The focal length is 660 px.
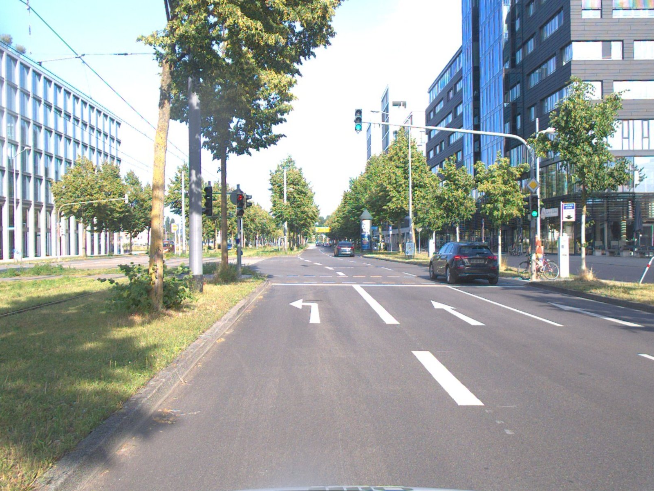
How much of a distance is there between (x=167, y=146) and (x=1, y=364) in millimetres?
5807

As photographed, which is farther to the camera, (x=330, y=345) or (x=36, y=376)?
(x=330, y=345)

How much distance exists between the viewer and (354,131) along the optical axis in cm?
2547

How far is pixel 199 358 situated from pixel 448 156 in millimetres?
34220

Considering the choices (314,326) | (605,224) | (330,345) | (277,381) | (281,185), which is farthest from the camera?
(281,185)

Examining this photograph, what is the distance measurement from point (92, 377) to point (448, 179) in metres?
35.5

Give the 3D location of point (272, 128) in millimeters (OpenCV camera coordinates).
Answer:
(-1987, -4088, 24114)

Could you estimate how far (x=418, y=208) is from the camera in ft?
160

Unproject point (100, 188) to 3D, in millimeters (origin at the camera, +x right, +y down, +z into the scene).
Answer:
(-27087, -6443, 78917)

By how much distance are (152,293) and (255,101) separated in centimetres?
1233

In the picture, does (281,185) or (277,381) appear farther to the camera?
(281,185)

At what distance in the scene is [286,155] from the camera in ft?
257

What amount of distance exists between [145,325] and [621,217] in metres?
52.8

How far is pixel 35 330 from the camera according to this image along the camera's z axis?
10.8 metres

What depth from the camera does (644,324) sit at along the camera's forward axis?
12.4m

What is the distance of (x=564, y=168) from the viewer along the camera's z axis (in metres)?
22.2

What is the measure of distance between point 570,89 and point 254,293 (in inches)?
488

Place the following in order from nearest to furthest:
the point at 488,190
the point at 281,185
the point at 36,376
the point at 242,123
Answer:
the point at 36,376
the point at 242,123
the point at 488,190
the point at 281,185

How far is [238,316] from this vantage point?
12.5 meters

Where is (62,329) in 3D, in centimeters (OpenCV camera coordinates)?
(-429, 129, 1072)

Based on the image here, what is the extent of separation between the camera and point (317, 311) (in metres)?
14.1

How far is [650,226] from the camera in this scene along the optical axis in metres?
56.0

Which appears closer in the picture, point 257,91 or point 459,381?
point 459,381
